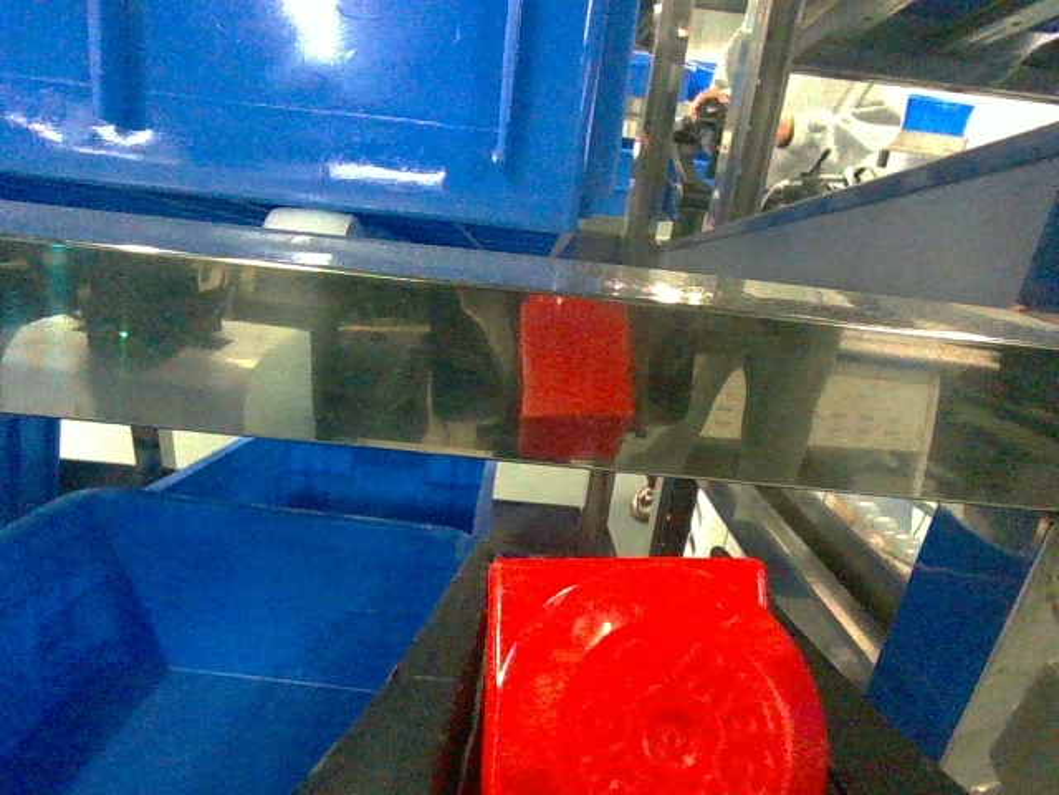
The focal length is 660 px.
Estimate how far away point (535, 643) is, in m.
0.066
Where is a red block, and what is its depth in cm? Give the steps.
Position in the image: (649, 679)
Edges: (483, 675), (811, 675)
Apparent span = 811 − 483 = 328 px
Real span ≈ 3.2 cm
Depth = focal length × real span / apparent span = 660 × 3.2 / 328 = 6.4 cm
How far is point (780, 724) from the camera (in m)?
0.061
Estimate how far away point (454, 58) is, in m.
0.167
